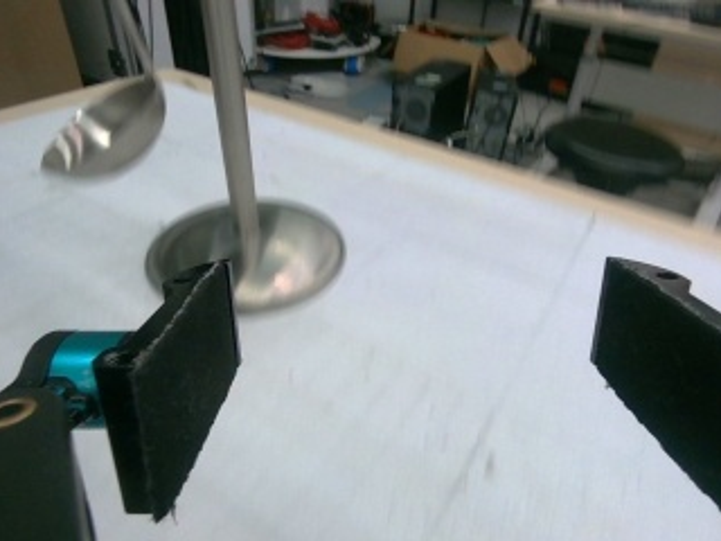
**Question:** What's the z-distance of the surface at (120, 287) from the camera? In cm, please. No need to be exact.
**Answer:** Approx. 34 cm.

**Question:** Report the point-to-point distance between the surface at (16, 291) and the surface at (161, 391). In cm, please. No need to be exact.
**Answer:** Approx. 33 cm.

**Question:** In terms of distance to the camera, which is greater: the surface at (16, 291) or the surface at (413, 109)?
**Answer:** The surface at (413, 109).

